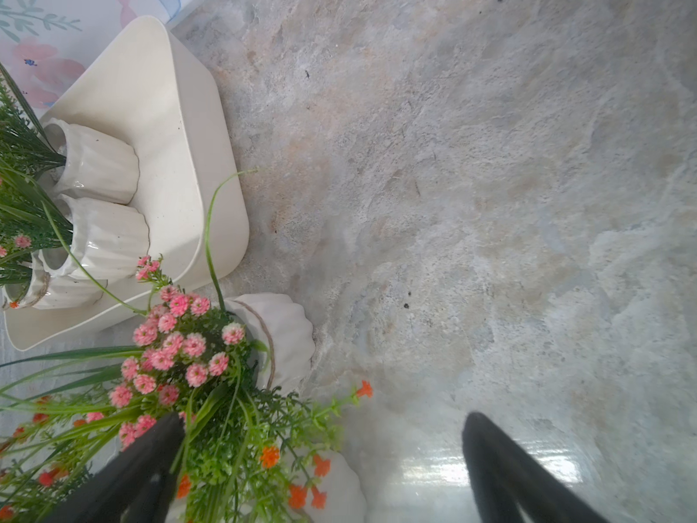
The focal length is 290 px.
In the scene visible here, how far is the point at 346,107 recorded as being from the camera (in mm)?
297

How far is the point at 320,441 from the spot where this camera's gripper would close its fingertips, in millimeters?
66

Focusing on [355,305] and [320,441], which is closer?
[320,441]

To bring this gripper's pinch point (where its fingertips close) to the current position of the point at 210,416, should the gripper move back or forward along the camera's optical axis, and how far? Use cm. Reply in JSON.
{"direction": "forward", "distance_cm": 4.8}

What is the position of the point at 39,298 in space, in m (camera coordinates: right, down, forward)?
(-0.385, 0.043, 0.338)

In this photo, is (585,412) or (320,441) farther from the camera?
(585,412)

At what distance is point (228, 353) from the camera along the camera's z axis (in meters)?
0.16

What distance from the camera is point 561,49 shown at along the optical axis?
24.0 centimetres

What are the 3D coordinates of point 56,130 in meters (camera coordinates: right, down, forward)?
(-0.350, -0.147, 0.326)

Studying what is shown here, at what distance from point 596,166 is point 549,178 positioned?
28mm

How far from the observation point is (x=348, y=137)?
0.967 ft

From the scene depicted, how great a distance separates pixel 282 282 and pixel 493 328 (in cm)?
20.1

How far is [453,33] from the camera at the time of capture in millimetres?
267

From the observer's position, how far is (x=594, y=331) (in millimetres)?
224

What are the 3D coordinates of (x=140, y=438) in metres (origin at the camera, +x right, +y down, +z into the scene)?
(-0.055, 0.044, 0.074)

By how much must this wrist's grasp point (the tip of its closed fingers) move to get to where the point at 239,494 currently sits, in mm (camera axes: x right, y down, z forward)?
(-45, 50, 38)

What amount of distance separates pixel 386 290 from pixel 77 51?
0.50 m

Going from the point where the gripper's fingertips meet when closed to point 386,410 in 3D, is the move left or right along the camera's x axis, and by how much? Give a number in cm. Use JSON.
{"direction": "right", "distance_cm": 4.0}

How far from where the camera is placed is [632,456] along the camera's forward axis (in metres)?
0.21

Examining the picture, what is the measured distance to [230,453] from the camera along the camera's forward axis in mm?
135

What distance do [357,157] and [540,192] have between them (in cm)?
15.6

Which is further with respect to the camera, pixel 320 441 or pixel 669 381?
pixel 669 381

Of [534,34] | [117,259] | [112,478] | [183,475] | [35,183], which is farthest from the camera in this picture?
[117,259]

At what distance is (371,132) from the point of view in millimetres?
287

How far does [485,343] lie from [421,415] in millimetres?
79

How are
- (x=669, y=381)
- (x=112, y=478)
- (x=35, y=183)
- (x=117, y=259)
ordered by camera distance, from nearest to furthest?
(x=112, y=478), (x=669, y=381), (x=35, y=183), (x=117, y=259)

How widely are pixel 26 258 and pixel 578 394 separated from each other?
568mm
